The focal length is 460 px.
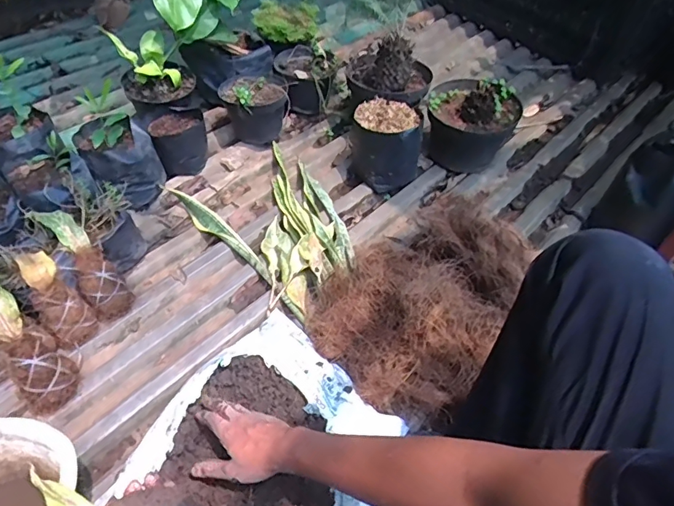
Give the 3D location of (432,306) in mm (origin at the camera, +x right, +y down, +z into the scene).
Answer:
(145, 81, 717)

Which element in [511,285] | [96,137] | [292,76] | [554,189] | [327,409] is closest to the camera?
[327,409]

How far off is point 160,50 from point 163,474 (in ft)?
2.988

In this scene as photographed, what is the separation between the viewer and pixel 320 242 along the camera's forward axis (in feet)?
3.064

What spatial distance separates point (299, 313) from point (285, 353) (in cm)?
13.5

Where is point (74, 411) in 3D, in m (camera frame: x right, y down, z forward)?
(-0.433, 0.261, 0.747)

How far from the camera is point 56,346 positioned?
769 mm

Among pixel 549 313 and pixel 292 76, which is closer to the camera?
pixel 549 313

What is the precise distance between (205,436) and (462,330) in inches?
16.37

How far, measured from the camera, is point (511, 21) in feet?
5.480

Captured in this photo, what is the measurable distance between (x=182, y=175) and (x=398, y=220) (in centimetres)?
52.1

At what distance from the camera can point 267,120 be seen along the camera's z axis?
1140 millimetres

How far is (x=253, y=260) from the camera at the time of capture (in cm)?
94.9

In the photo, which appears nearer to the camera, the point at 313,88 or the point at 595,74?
the point at 313,88

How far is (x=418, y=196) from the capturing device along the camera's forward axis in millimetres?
1112

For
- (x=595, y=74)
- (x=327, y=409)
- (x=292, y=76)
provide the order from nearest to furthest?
(x=327, y=409)
(x=292, y=76)
(x=595, y=74)

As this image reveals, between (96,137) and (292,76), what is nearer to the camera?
(96,137)

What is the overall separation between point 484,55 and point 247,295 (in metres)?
1.242

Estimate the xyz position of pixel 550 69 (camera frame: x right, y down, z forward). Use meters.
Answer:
(0.695, -0.599, 1.547)

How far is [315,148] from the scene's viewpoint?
1202 millimetres

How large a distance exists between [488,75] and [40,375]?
4.997 feet

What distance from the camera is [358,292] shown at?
80.4 cm

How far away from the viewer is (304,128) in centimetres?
126.8
